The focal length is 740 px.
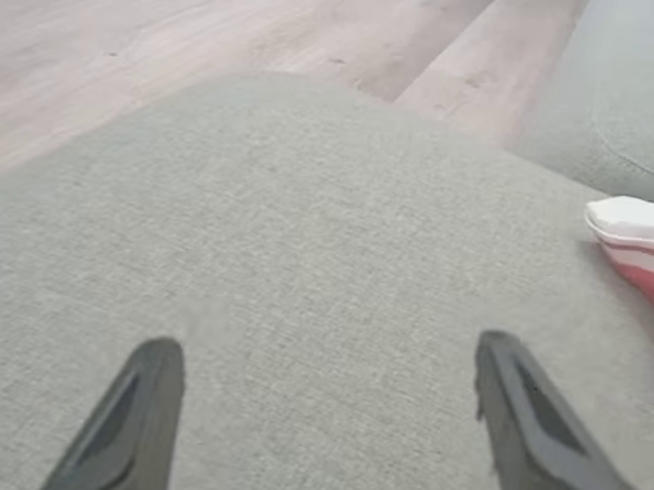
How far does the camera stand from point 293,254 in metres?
0.32

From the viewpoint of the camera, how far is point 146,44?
1333mm

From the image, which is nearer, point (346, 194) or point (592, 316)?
point (592, 316)

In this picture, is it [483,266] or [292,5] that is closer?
[483,266]

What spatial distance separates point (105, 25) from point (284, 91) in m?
0.99

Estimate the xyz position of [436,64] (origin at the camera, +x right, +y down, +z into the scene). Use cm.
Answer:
(23.7, -39.1, 163.9)

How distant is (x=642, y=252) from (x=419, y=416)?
146 millimetres

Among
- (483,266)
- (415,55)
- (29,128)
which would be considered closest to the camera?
(483,266)

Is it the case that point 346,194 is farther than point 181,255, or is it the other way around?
point 346,194

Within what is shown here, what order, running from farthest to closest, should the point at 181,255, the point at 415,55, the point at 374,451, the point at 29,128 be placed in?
the point at 415,55 → the point at 29,128 → the point at 181,255 → the point at 374,451

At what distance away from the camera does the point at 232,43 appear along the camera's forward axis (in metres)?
1.44

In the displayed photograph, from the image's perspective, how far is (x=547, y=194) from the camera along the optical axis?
439 mm

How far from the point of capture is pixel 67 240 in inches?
12.04

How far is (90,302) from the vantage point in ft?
0.90

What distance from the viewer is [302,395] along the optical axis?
0.26m

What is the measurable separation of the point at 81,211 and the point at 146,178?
0.139 feet

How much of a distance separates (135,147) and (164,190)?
0.157 ft

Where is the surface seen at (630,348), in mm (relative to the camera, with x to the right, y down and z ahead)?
(132, 45, 320)

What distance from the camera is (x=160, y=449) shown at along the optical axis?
0.09m

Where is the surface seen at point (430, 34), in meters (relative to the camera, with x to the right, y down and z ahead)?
(0.244, -0.498, 1.792)

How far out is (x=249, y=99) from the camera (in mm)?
462

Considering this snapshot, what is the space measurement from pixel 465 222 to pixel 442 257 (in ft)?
0.14

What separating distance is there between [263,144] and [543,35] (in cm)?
180.4
